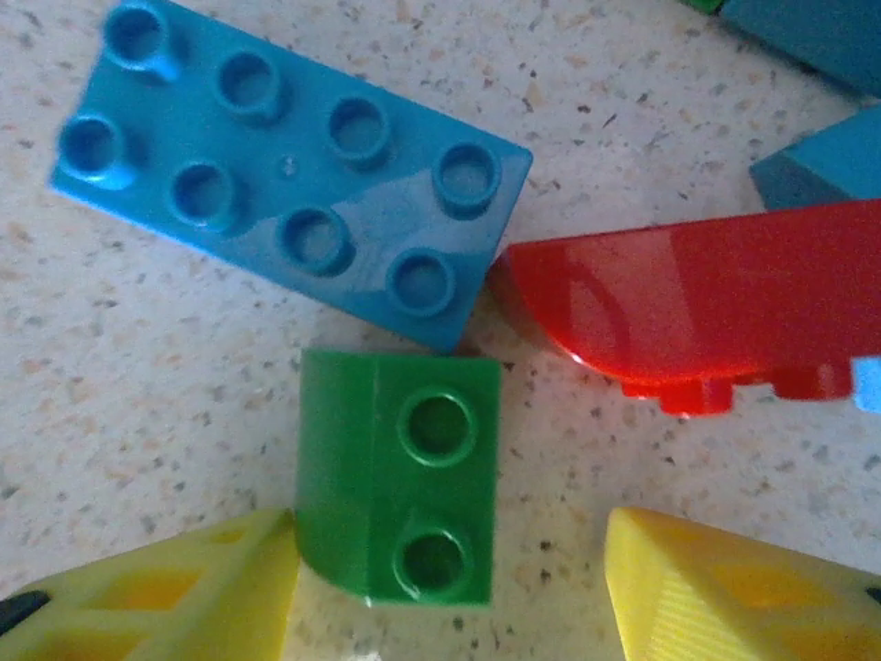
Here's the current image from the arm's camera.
My camera shows the green brick at 399,430; should I move up or down in this frame to point straight at it? Answer in a sentence.

I'd say up.

From the jaws, how far left or right is the green brick at 399,430? Tell me briefly.

Around 0.006 m to the left.

